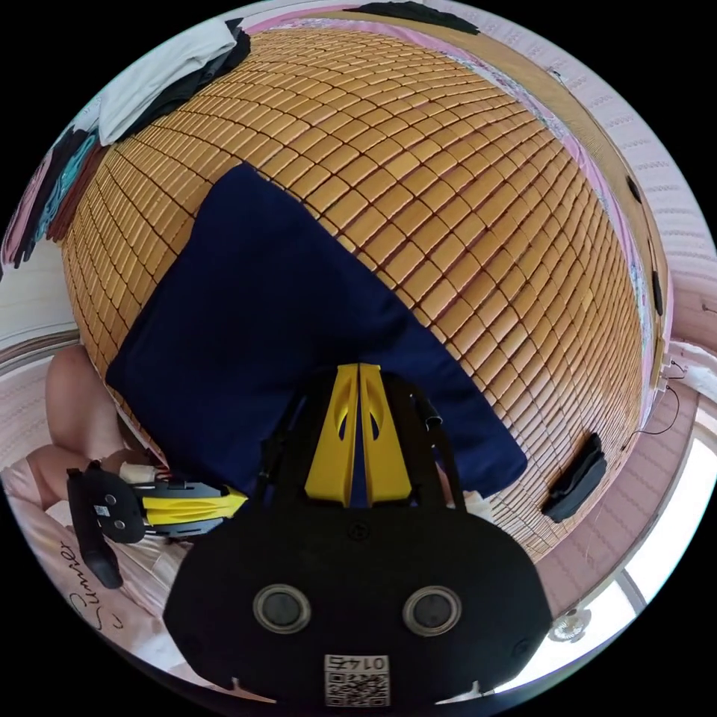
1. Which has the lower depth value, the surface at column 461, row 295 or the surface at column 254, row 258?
surface at column 254, row 258
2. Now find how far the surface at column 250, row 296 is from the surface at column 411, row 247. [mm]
147
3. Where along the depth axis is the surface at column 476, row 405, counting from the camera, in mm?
195
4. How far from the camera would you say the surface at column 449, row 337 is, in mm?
185
